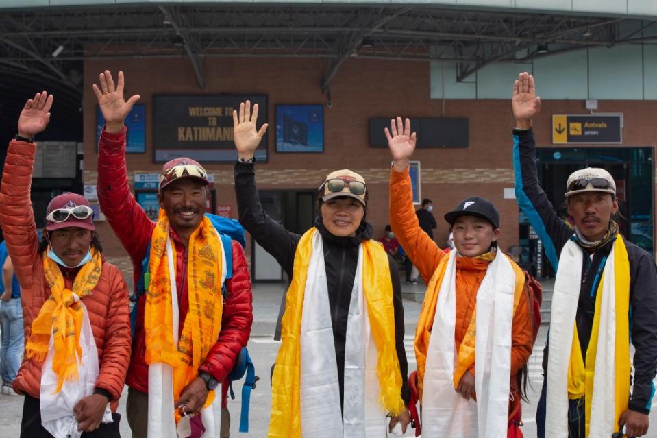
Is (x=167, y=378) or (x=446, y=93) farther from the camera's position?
(x=446, y=93)

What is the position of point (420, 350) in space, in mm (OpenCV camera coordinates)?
(524, 750, 4332)

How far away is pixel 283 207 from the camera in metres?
20.0

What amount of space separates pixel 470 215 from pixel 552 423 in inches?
47.6

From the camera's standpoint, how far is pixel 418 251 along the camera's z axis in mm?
4637

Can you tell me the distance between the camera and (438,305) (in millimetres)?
4230

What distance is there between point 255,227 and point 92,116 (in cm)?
1683

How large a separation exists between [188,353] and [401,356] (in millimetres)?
1136

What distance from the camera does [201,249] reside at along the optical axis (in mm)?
3967

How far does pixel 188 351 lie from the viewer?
3826 mm

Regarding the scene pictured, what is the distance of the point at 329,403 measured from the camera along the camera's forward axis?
3963 mm

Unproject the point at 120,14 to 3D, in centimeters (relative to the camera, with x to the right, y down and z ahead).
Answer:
(-497, -489, 1814)

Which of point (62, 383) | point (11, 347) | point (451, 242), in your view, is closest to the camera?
point (62, 383)

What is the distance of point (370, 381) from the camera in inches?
158

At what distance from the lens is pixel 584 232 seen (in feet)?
13.9

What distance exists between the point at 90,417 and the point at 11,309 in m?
5.53

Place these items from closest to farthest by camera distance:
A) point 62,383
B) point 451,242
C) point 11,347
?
point 62,383 → point 11,347 → point 451,242

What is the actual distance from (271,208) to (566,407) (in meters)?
16.3

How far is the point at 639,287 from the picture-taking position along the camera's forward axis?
13.3 feet

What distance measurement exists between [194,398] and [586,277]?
2200mm

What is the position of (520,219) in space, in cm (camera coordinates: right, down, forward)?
(528, 0, 2092)

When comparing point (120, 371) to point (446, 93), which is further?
point (446, 93)

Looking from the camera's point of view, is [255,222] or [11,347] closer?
[255,222]
